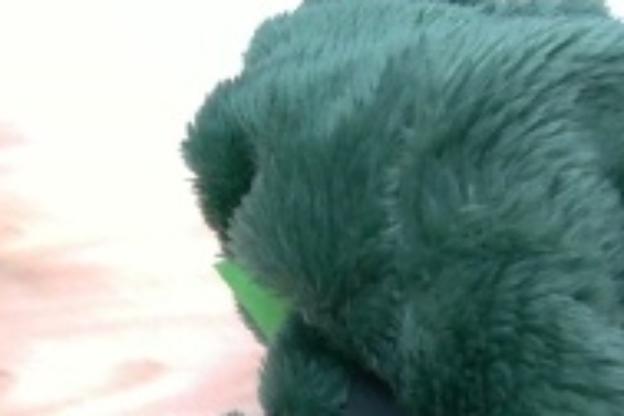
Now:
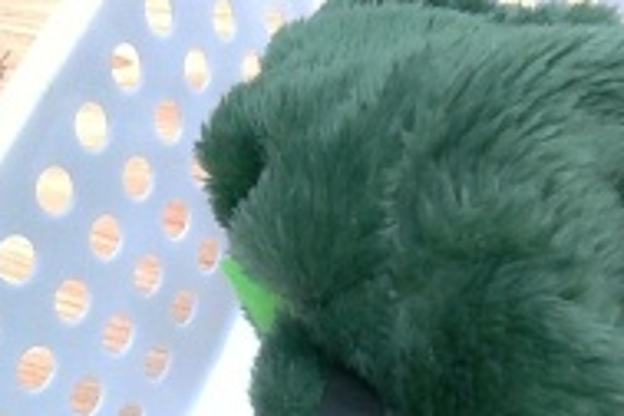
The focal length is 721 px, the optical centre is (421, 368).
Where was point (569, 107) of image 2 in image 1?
moved
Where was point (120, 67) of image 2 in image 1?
out of view
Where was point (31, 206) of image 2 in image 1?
out of view
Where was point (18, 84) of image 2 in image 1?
out of view
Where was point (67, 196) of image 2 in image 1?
out of view
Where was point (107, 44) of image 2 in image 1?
out of view
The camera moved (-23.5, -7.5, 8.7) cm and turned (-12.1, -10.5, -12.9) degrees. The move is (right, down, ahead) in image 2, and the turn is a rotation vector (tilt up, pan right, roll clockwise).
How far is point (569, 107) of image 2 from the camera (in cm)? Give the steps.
Match in image 1: it moved, so can't triangulate
Depth ≈ 7.7 cm
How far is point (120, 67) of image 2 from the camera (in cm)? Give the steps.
Match in image 1: out of view, so can't triangulate
Depth ≈ 13.9 cm
